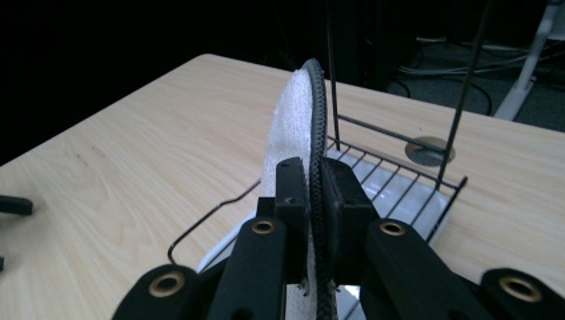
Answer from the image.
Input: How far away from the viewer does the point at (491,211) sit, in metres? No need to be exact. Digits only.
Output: 0.24
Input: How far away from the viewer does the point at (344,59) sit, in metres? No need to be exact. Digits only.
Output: 1.19
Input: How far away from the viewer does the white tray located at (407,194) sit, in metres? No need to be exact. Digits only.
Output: 0.25
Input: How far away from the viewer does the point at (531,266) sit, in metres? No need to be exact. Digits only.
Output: 0.21
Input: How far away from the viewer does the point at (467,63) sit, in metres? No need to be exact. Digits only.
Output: 1.39
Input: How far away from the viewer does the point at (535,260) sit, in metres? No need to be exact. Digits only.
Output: 0.21
